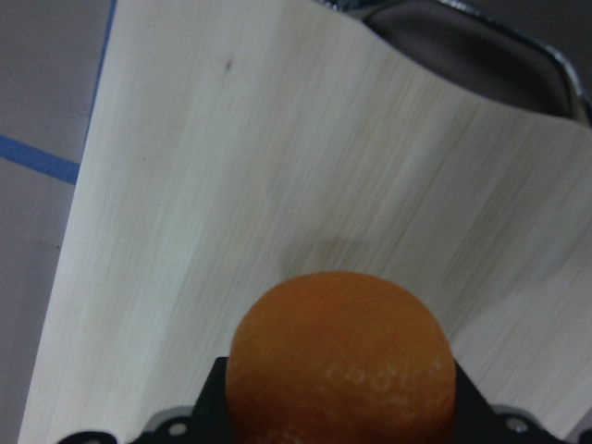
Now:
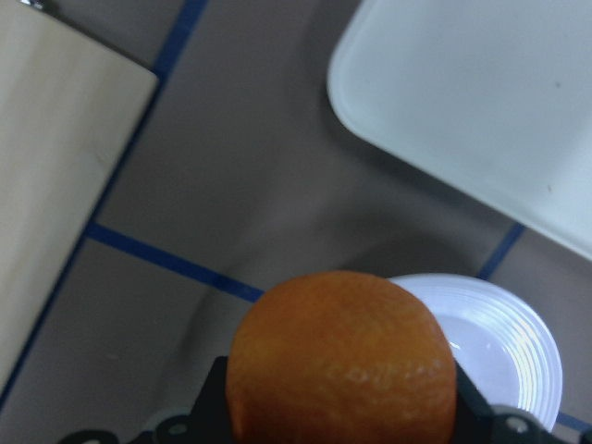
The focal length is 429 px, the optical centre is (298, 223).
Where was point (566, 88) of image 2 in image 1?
out of view
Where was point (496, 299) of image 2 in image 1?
out of view
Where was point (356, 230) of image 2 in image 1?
out of view
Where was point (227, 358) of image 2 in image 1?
on the gripper
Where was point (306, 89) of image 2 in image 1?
out of view
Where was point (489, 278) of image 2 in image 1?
out of view
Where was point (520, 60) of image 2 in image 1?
out of view
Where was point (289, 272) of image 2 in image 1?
out of view
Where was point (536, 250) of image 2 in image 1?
out of view
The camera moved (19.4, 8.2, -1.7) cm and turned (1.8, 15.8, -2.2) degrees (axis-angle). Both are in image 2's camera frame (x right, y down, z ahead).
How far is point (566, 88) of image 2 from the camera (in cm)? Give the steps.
In image 1: out of view, so can't triangulate
Estimated depth ~ 25.8 cm
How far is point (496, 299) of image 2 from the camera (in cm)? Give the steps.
In image 1: out of view, so can't triangulate
Estimated depth ~ 26.0 cm
